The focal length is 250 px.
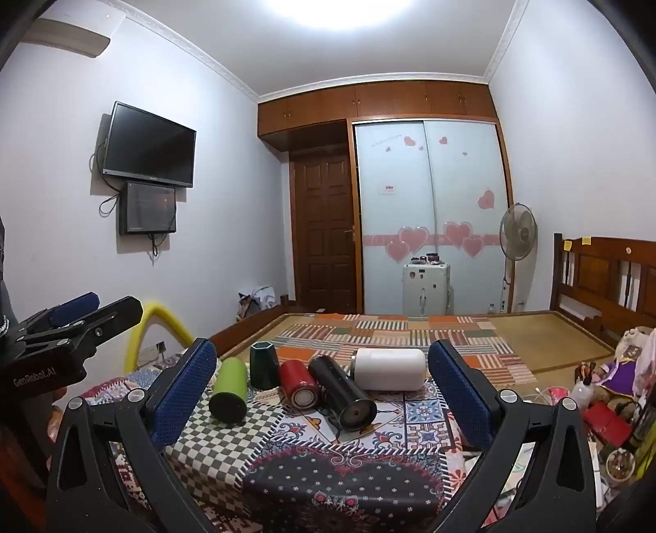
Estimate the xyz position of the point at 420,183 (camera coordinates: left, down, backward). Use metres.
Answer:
(-0.910, -0.807, -2.094)

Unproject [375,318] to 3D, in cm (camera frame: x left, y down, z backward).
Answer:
(-33.4, 27.9, -150.2)

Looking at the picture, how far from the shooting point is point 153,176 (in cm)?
116.7

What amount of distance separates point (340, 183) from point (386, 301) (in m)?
1.495

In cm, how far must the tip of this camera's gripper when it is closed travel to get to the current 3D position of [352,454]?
26.8

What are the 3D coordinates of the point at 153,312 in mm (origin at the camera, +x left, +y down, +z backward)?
(986, 236, -1256)

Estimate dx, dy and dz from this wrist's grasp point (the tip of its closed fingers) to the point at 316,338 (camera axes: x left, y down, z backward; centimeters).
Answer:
(2.3, 29.2, -111.5)

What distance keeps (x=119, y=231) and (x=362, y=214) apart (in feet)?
6.470

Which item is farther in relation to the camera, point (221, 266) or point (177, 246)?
point (221, 266)

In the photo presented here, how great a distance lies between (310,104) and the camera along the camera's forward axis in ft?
7.349

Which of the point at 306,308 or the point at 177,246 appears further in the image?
the point at 306,308

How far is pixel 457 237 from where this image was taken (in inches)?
80.65

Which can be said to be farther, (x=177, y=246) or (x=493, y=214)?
(x=493, y=214)

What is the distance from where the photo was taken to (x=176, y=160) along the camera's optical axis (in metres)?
1.328

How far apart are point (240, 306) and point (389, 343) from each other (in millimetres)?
1504

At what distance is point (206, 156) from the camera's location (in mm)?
1712

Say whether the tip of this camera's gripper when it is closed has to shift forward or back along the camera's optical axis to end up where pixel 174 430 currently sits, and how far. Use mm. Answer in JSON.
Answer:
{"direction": "back", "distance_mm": 63}

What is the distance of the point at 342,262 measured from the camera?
2994mm

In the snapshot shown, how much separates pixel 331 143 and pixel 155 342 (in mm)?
2736

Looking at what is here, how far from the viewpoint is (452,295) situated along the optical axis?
83.40 inches

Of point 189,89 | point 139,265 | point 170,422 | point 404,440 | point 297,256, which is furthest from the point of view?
point 297,256

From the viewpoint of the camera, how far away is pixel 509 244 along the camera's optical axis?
146.3 cm

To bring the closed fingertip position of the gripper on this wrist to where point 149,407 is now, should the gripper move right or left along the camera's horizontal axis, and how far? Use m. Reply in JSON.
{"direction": "left", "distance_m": 0.057}

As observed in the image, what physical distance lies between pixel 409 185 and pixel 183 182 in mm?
1863

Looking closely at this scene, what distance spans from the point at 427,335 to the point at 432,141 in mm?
1820

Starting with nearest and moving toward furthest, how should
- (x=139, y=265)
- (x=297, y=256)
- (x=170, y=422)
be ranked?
(x=170, y=422) → (x=139, y=265) → (x=297, y=256)

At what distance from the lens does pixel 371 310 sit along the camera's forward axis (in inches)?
93.83
